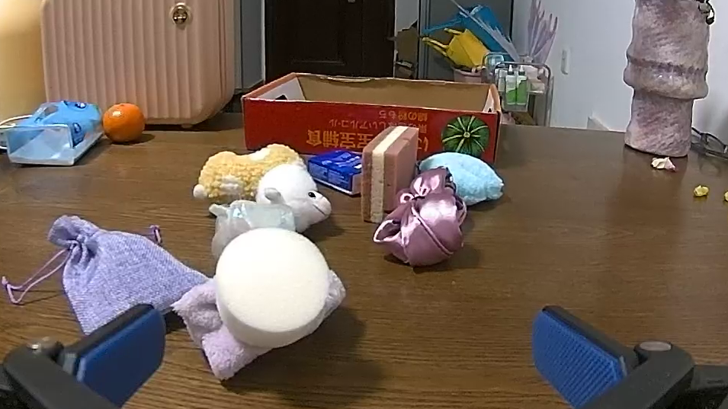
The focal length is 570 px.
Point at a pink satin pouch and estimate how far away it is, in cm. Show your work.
Pixel: (426, 222)
Endpoints: (394, 258), (456, 193)
Apparent size = sqrt((456 - 394)^2 + (258 - 193)^2) = 90 px
True size ≈ 7.3 cm
Depth = focal length * true size / apparent size = 570 * 7.3 / 90 = 46.2 cm
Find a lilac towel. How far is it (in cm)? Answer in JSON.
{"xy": [222, 337], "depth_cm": 30.3}
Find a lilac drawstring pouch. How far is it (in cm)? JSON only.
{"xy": [117, 271], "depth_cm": 35.4}
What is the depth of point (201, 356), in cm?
33.0
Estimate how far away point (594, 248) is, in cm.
48.0
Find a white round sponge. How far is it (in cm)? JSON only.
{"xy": [270, 286], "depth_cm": 28.3}
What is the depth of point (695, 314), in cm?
36.5
